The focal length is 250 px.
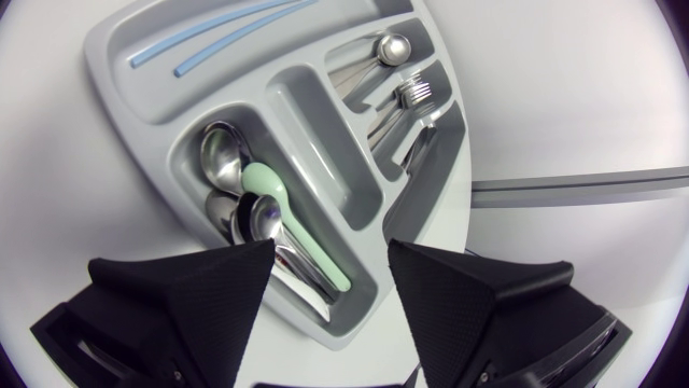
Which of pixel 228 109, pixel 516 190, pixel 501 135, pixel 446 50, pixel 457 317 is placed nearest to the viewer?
pixel 457 317

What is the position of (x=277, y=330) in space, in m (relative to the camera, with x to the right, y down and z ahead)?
(-0.046, 0.120, 0.167)

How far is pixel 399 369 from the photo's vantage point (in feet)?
0.96

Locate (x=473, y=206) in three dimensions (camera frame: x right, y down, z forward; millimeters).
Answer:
(344, 62, 538)

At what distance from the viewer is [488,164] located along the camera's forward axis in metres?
0.71

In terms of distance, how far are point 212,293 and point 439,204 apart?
254mm

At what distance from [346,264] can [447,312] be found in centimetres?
13.5

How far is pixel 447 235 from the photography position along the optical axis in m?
0.40

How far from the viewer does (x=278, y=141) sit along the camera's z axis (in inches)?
5.39

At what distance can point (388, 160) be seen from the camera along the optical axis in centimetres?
23.7

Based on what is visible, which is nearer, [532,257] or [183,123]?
[183,123]

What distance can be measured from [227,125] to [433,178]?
24.1cm

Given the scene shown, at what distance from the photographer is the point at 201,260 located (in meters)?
0.06

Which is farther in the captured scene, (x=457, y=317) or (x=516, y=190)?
(x=516, y=190)

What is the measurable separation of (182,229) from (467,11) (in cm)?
69.8

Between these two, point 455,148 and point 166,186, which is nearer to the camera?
point 166,186

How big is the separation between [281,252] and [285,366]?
11.2 centimetres

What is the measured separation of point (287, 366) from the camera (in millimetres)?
168

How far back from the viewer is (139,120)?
0.293 ft

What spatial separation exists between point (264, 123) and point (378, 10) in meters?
0.28

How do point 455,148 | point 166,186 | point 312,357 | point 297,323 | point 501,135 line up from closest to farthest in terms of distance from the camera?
point 166,186, point 297,323, point 312,357, point 455,148, point 501,135

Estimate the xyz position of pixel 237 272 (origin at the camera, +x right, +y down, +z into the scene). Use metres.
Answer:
(-0.032, 0.030, 0.072)

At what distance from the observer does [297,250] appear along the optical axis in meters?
0.18
